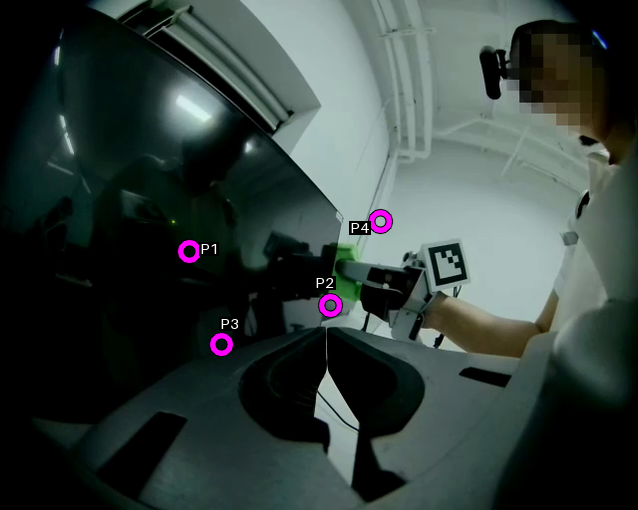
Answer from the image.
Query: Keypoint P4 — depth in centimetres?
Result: 155.6 centimetres
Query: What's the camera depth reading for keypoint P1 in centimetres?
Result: 7.8 centimetres
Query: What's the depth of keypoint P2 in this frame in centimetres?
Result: 100.5 centimetres
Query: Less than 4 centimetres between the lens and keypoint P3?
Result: nope
